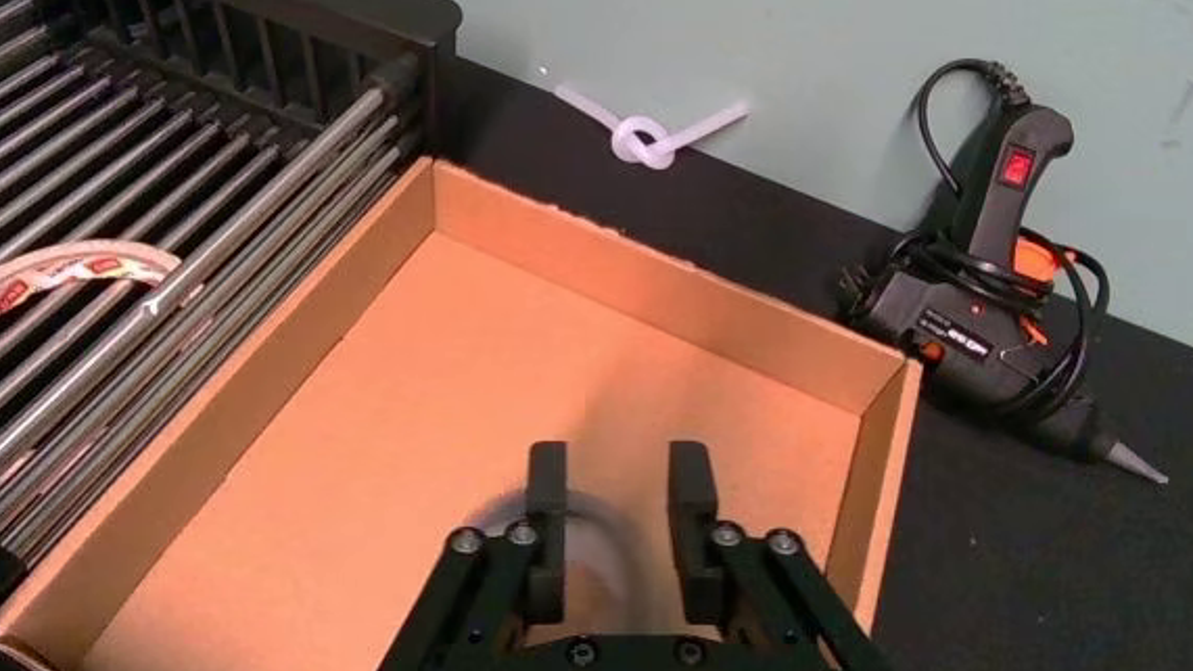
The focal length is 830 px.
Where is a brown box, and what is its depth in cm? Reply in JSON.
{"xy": [247, 569], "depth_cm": 24.8}
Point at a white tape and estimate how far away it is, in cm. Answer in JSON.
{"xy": [3, 287], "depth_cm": 28.6}
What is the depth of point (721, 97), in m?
0.377
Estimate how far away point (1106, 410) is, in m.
0.321
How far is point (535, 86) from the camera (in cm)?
42.9
